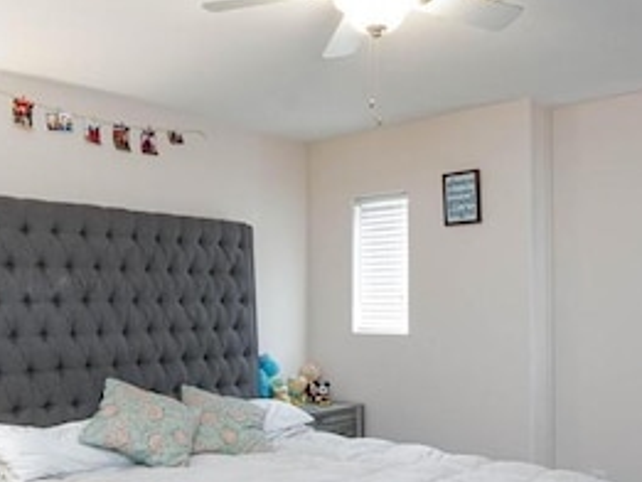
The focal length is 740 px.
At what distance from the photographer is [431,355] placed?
14.8 feet

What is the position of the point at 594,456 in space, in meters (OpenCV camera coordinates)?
(1.52, 1.21, 4.15)

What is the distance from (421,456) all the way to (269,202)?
2.27 meters

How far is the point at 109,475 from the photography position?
2.89m

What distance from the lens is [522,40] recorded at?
3.33 meters

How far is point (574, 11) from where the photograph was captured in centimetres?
303

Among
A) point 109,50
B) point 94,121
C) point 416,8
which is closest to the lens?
point 416,8

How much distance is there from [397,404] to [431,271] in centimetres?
87

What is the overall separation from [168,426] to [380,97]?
212cm

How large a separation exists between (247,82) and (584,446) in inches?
107

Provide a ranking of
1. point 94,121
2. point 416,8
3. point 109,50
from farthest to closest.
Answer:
point 94,121, point 109,50, point 416,8

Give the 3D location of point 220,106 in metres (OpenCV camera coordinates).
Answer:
(-0.58, -0.75, 4.28)

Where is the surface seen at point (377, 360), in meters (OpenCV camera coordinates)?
(0.36, 0.78, 4.79)

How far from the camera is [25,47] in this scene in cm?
329

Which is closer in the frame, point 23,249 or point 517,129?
point 23,249

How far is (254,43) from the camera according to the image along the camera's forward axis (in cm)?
326

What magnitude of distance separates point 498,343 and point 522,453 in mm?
622

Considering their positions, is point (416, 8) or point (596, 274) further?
point (596, 274)

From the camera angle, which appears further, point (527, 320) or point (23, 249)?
point (527, 320)

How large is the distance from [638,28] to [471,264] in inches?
63.1

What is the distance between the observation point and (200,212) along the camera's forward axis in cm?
451

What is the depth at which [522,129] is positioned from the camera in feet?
13.9

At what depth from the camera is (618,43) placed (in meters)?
3.40
